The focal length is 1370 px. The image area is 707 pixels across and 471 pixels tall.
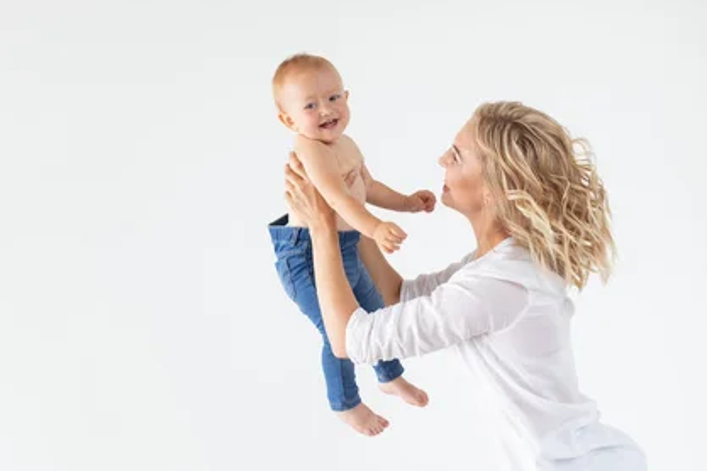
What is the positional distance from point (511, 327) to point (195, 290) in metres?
1.81

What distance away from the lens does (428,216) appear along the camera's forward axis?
4.01m

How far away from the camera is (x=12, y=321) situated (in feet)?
13.7

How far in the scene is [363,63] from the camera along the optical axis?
3884 mm

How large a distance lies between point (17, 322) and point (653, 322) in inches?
74.4

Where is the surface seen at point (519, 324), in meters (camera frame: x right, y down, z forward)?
(0.30, 0.16, 2.46)

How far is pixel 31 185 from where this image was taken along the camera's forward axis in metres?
4.11

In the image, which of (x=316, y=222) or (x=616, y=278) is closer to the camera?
(x=316, y=222)

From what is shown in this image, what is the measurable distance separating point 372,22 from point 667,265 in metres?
1.07

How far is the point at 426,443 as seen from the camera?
414cm

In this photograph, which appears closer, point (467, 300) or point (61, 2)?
point (467, 300)

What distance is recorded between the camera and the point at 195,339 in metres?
4.13

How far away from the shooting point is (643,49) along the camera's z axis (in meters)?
3.69

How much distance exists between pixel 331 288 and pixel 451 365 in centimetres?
168

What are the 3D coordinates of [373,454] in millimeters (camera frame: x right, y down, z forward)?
(62, 667, 4176)

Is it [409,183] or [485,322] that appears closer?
[485,322]

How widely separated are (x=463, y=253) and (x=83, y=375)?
1212 millimetres

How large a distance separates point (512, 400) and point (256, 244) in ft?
5.62

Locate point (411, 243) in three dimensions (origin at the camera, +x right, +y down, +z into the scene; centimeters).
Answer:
(17, 2, 402)

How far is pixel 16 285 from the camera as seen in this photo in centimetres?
417

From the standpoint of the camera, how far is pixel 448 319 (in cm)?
242
